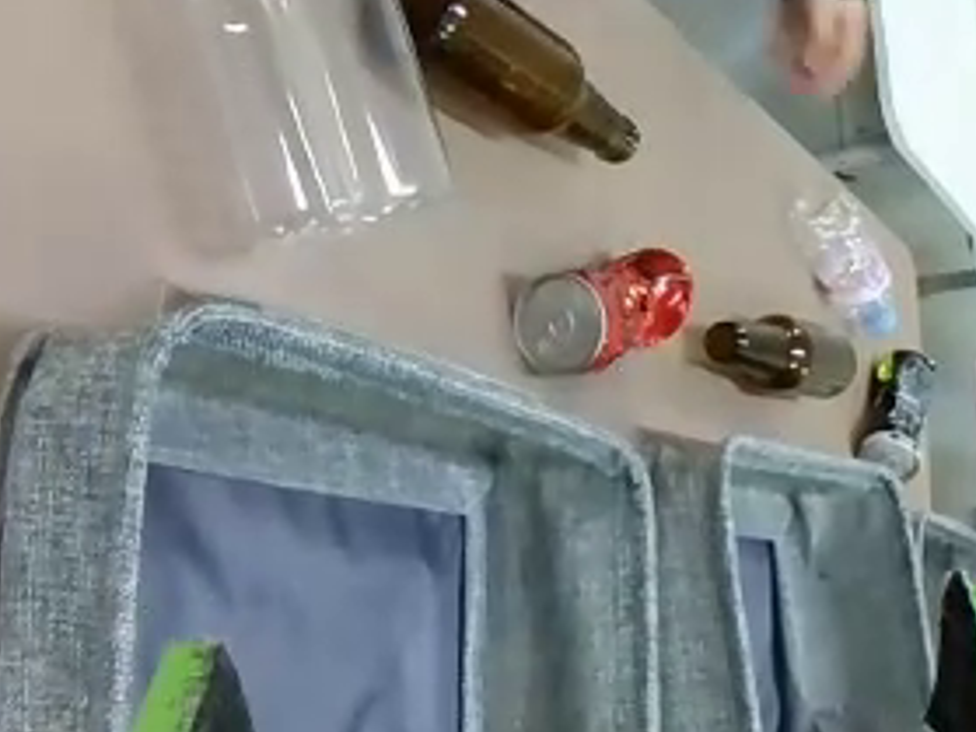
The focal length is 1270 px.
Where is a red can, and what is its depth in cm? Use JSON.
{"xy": [582, 316], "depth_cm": 61.0}
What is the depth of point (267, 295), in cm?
48.6
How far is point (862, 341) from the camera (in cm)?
112.2
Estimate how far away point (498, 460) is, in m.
0.57
